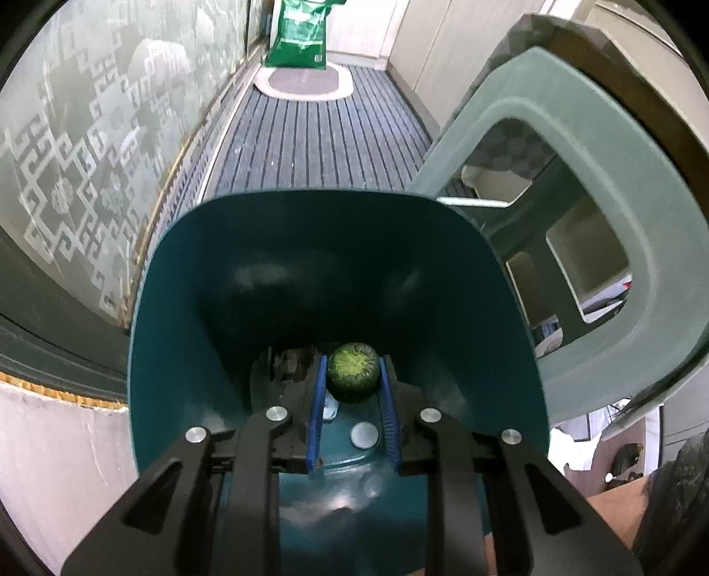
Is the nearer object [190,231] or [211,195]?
[190,231]

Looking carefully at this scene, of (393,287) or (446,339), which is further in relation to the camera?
(393,287)

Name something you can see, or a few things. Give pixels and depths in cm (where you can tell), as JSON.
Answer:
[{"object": "teal dustpan", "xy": [213, 309], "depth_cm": 20.7}, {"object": "grey-green plastic stool", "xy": [576, 145]}]

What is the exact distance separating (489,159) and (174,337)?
0.377 meters

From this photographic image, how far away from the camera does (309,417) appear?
0.266 ft

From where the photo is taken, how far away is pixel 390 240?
0.213 metres

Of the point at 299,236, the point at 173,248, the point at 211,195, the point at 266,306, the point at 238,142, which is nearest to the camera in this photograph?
the point at 173,248

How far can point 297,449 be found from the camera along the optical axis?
0.227 feet

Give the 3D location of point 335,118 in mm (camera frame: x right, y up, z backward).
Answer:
(-50, 526, -694)

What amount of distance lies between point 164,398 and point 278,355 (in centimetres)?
24.3

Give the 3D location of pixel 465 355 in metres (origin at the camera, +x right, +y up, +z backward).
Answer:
(0.094, -0.051, -0.207)

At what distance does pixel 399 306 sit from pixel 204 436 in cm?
24.1

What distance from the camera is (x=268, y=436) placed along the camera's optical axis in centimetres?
6.8

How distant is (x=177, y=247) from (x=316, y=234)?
0.098 meters

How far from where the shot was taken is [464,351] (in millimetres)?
208

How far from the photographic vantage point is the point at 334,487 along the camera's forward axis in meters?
0.307

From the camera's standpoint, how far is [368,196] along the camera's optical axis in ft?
0.568

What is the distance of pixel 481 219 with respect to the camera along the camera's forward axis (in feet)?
1.443
